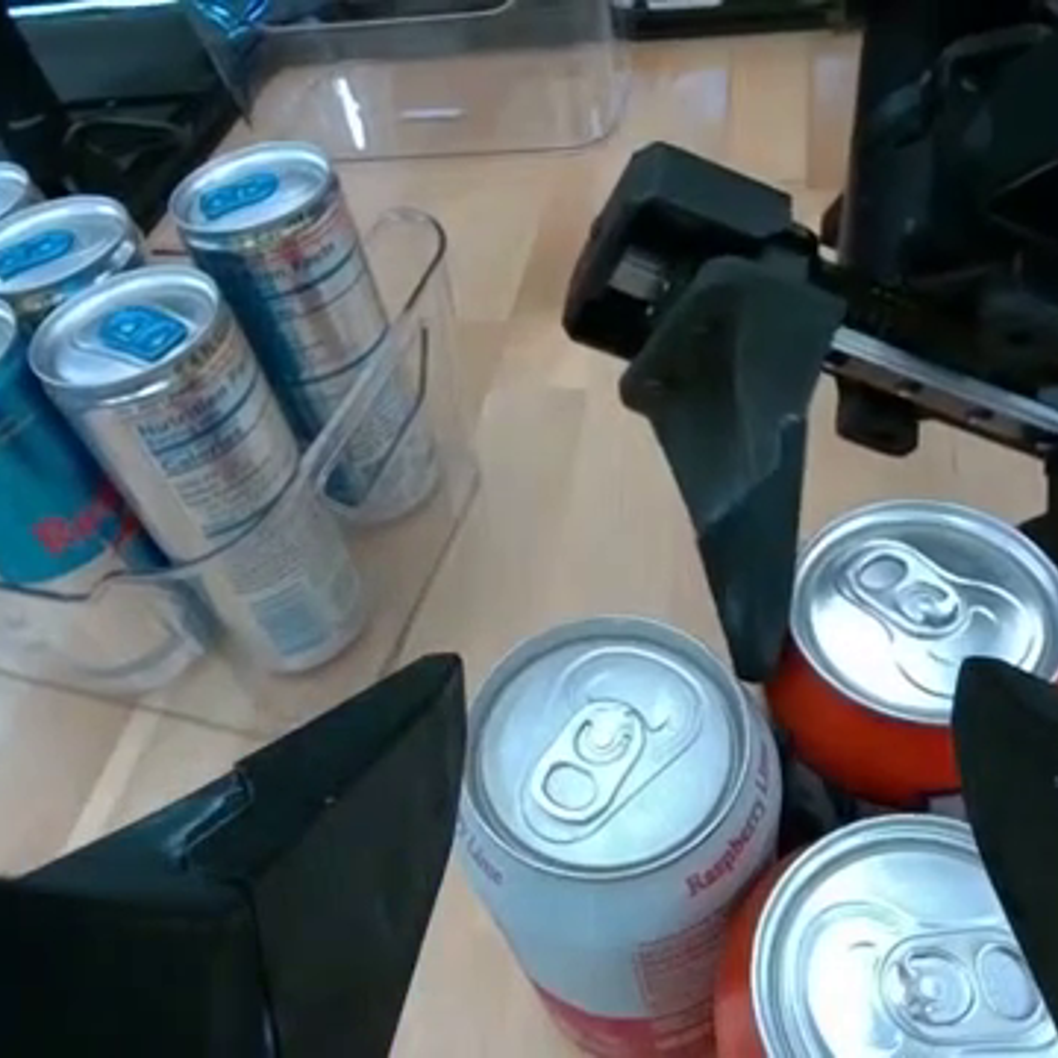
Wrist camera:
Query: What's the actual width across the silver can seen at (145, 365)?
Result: 4.8 cm
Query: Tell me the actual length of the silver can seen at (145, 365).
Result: 14.0 cm
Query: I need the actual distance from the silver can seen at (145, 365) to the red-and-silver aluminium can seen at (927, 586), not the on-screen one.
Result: 19.6 cm
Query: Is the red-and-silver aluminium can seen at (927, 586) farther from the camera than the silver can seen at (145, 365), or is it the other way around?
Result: the silver can
